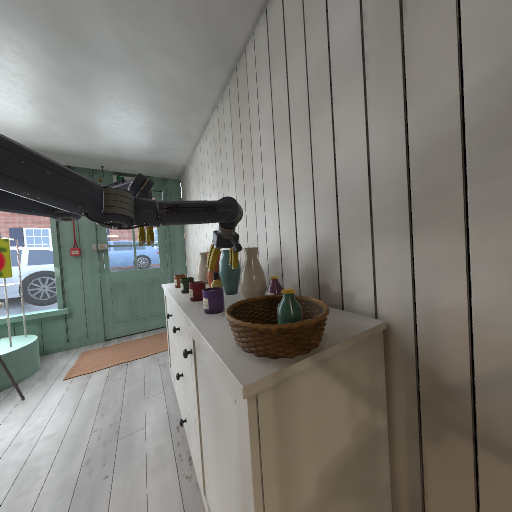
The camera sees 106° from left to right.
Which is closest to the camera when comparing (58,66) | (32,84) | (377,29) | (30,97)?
(377,29)

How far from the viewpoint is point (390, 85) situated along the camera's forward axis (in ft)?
1.669

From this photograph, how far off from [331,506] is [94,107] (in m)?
2.424

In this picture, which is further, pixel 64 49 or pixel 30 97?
pixel 30 97

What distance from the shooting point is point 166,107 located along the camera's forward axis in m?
1.511

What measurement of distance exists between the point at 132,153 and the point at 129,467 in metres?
2.584

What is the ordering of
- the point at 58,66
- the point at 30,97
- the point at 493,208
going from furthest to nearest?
the point at 30,97 > the point at 58,66 > the point at 493,208

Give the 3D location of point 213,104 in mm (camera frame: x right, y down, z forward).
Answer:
(-332, -1184, 1511)

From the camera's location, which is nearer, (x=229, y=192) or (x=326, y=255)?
(x=326, y=255)

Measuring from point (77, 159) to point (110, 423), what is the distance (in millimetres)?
2601

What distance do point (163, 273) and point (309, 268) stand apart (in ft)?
8.462

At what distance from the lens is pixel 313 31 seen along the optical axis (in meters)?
0.703

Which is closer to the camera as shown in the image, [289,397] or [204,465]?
[289,397]

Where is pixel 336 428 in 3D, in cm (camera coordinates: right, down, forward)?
(18.8, 40.4, 45.3)

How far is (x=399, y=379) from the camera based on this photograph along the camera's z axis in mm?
537

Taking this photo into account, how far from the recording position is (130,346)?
7.435 ft

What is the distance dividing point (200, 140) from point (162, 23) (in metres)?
0.999

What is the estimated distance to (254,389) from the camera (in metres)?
0.330

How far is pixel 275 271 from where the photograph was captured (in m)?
1.002

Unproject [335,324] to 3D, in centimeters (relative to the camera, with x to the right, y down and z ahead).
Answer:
(22.8, 19.6, 55.4)

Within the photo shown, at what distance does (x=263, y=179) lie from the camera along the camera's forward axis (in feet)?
3.413

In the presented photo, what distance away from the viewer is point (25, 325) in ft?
6.478

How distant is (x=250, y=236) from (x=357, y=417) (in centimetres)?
93.8
